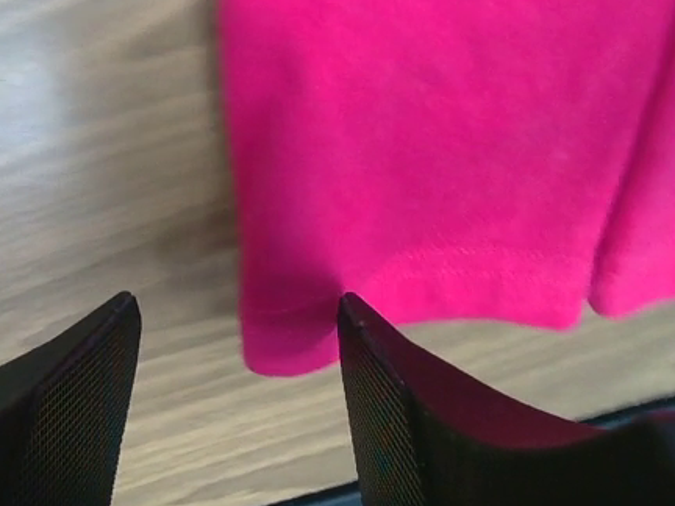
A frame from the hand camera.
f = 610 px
How far away along the pointing direction is the pink t-shirt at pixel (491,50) from the gripper fingertips?
A: 0.8 inches
B: 1.5 inches
C: 0.4 inches
B: 1.5 inches
How far sideways must you move the gripper to be aligned with the pink t-shirt?
A: 2.3 inches to the right
B: 2.3 inches to the left
A: 2.3 inches to the right
